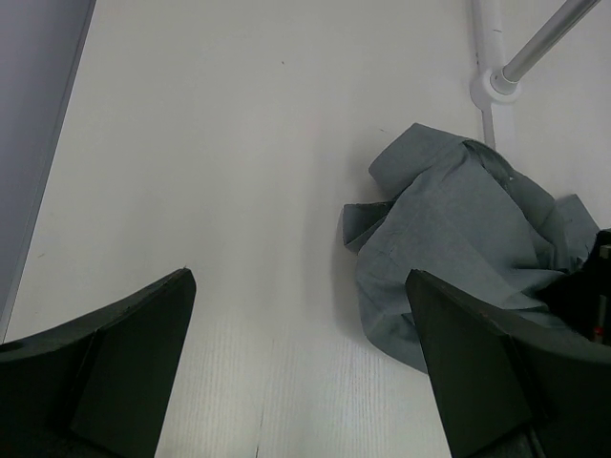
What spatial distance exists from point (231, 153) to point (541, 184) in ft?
1.297

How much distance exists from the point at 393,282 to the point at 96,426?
309mm

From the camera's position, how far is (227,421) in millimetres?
384

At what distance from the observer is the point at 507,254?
0.376 m

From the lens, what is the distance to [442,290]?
119mm

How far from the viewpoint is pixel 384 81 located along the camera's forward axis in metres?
0.498

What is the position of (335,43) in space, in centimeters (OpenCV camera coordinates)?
(3.9, -26.1, 50.9)

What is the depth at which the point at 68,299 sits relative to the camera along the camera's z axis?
0.406 m

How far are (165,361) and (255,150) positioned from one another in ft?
1.220

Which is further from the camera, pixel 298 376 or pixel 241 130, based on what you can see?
pixel 241 130

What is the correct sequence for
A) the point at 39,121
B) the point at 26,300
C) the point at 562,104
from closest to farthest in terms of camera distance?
the point at 26,300
the point at 39,121
the point at 562,104

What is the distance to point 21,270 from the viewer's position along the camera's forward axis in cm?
41.4

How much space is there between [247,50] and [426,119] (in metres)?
0.256

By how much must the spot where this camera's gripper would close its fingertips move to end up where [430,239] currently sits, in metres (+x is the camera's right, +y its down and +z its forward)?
(0.119, -0.012, 0.204)

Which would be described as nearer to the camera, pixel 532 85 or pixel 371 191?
pixel 371 191

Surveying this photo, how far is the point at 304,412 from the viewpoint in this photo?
1.279 feet

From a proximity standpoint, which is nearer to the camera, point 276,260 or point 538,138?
point 276,260

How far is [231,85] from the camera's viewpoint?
1.588 feet

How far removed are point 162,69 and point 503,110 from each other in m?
0.447

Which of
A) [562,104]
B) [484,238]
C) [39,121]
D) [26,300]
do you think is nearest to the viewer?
[484,238]

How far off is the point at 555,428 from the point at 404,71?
51.4cm

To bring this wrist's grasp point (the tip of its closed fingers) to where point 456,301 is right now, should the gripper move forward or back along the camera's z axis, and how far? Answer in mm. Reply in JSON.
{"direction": "back", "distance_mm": 42}

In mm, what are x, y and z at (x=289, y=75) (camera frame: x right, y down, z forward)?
(-23, -208, 493)

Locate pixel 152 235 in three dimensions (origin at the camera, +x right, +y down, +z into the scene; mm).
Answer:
(-179, 3, 429)

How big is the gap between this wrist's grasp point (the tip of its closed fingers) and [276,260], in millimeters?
282

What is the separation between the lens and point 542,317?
0.365 meters

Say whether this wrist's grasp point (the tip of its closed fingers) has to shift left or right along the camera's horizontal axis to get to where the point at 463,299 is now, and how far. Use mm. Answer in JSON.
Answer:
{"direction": "right", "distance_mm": 48}
